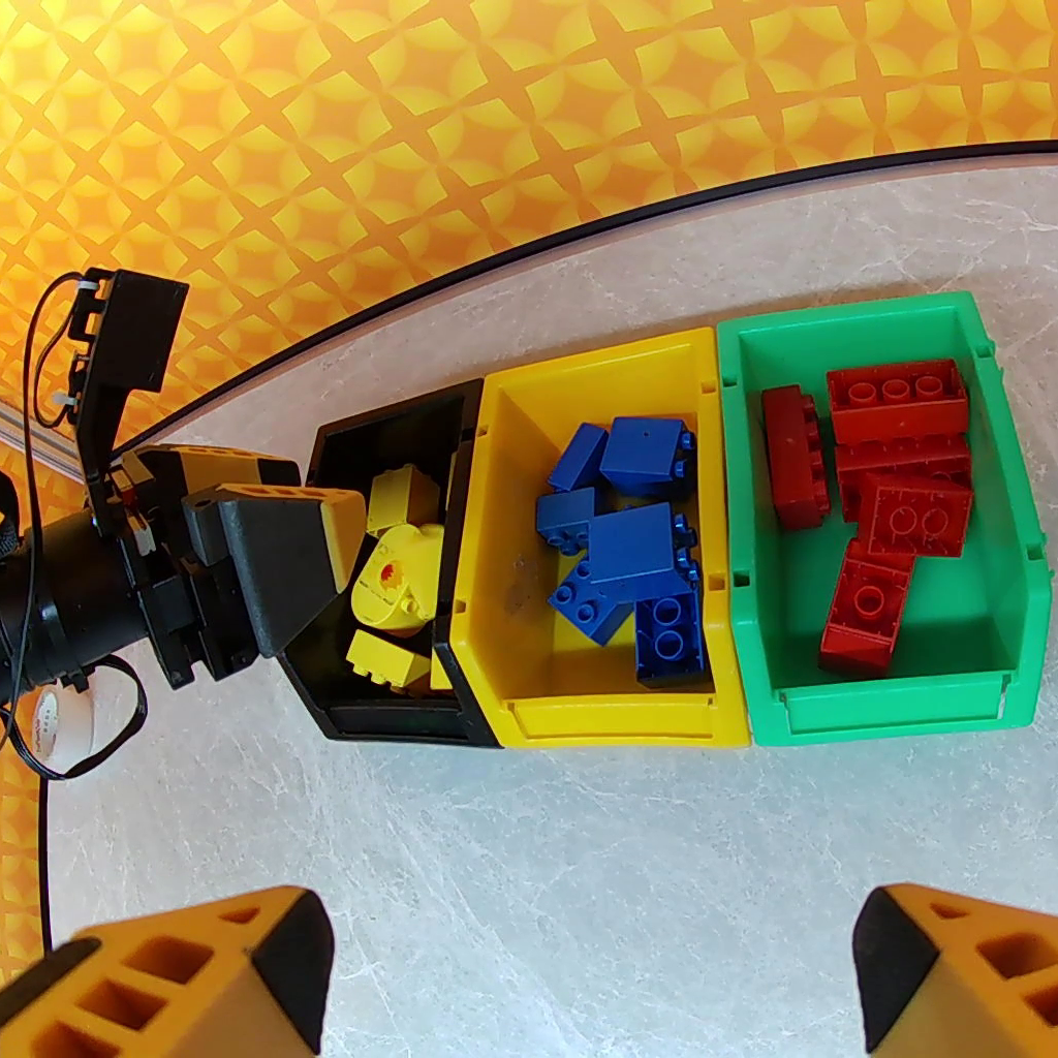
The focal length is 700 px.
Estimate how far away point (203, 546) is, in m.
0.205
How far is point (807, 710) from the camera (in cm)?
26.1
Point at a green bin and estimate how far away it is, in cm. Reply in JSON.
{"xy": [998, 648], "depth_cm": 25.5}
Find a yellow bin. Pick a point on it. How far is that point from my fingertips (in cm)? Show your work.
Where the fingertips would meet: at (591, 914), depth ~ 9.0 cm
Yellow bin: at (493, 629), depth ~ 31.4 cm
Forward = object depth - fingertip depth = 31.4 - 9.0 = 22.4 cm
Right of the fingertips ~ -3.9 cm
Down from the fingertips ~ -2.2 cm
Total distance = sqrt(forward**2 + right**2 + down**2) = sqrt(22.4**2 + (-3.9)**2 + (-2.2)**2) = 22.8 cm
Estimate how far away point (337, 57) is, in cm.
32.8
